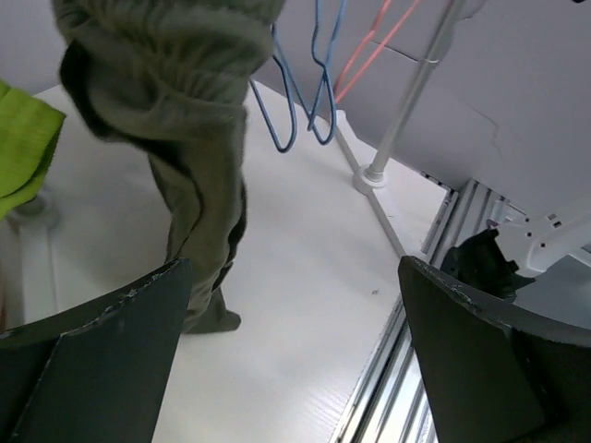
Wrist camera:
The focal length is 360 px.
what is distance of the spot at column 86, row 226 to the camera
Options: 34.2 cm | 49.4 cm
49.4 cm
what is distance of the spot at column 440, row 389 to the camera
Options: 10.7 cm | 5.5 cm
10.7 cm
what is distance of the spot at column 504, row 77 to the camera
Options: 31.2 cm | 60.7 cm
60.7 cm
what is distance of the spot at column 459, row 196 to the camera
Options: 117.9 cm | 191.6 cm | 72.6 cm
72.6 cm
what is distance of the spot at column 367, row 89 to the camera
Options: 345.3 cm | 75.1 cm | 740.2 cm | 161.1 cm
75.1 cm
